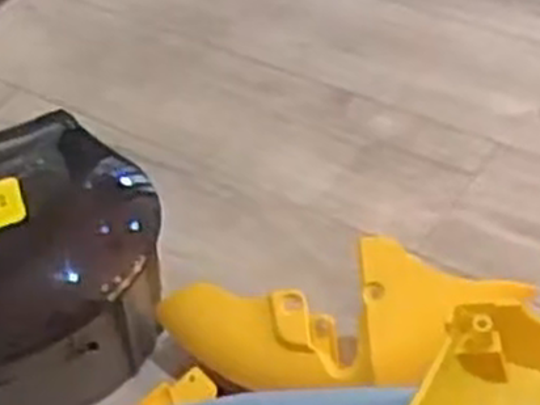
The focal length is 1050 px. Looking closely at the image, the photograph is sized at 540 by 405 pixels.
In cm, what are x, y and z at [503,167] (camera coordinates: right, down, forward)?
(26.5, -4.0, 117.9)

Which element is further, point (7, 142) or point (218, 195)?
point (218, 195)

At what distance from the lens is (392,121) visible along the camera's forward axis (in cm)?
125.5

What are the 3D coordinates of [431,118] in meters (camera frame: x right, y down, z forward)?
(0.195, -0.101, 1.254)

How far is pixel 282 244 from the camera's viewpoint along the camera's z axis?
1.143 meters

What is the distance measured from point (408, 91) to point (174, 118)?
0.956 ft

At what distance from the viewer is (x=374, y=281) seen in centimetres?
91.7

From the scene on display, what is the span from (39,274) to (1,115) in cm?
40.8

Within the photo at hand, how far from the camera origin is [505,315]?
0.372 m

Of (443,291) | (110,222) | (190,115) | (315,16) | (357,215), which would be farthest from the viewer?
(315,16)

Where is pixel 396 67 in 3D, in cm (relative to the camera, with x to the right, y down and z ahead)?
(16.1, -17.2, 132.9)

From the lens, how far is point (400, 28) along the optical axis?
4.539 feet

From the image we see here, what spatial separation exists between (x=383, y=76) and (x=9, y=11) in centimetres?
54.9

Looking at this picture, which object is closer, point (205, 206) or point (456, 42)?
point (205, 206)

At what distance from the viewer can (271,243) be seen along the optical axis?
114.3 centimetres

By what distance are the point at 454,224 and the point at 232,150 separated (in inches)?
11.16

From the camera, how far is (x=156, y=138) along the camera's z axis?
49.88 inches

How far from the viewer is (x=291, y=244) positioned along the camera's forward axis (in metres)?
1.140

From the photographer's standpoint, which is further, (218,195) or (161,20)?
(161,20)

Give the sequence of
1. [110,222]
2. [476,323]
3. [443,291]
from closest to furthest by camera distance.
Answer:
[476,323] < [443,291] < [110,222]

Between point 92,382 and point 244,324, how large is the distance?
0.161 metres

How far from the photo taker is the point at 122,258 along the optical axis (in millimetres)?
1013

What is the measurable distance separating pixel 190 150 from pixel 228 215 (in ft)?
0.405
